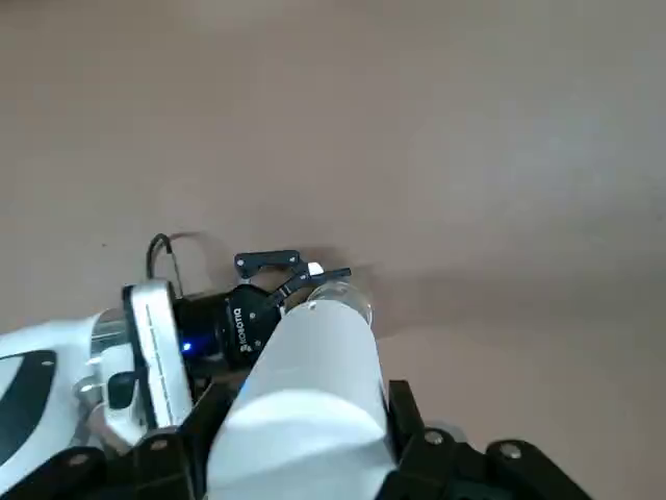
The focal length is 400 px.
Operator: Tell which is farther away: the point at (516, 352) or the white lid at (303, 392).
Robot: the point at (516, 352)
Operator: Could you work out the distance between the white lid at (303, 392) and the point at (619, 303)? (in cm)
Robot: 41.4 cm
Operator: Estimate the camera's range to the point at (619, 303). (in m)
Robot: 0.400 m
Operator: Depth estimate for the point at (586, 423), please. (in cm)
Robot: 40.3 cm
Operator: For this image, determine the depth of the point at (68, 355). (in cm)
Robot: 30.3 cm
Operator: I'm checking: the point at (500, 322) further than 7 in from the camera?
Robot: yes
